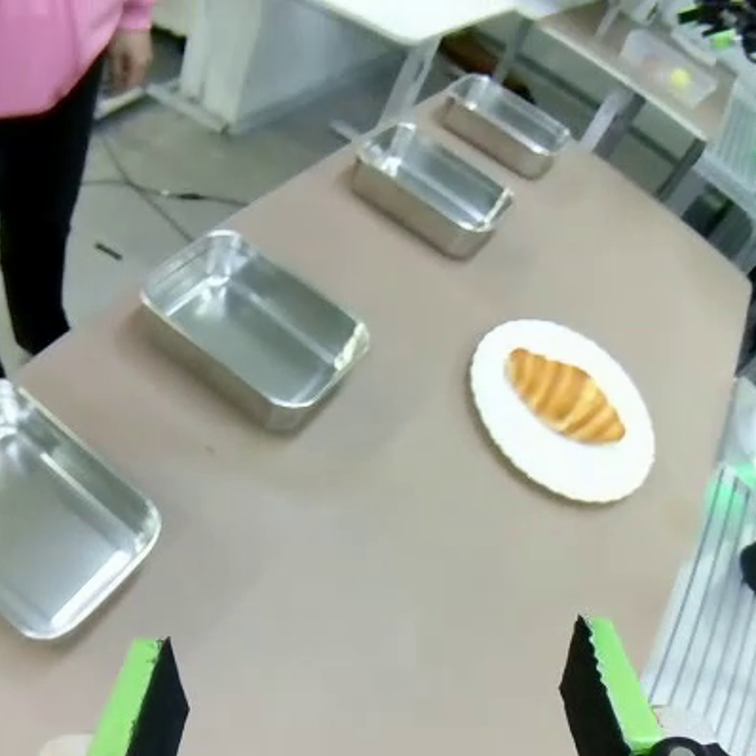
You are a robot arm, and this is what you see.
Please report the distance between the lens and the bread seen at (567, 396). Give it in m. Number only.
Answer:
0.680
